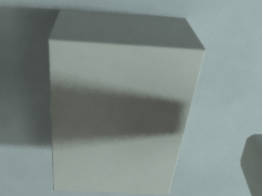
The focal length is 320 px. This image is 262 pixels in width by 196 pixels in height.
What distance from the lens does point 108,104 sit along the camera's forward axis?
128 millimetres

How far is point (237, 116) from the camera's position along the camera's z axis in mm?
182

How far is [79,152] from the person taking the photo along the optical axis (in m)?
0.142

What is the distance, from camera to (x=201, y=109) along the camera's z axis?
0.178 metres

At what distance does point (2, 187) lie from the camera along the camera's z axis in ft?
0.661

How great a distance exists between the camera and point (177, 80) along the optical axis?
0.125m

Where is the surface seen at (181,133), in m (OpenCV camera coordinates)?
(0.022, 0.015, 0.139)

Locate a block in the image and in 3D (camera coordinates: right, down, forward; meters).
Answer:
(120,99), at (-0.004, 0.001, 0.128)

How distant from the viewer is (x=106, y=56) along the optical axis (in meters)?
0.117

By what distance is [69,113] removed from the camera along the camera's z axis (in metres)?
0.130
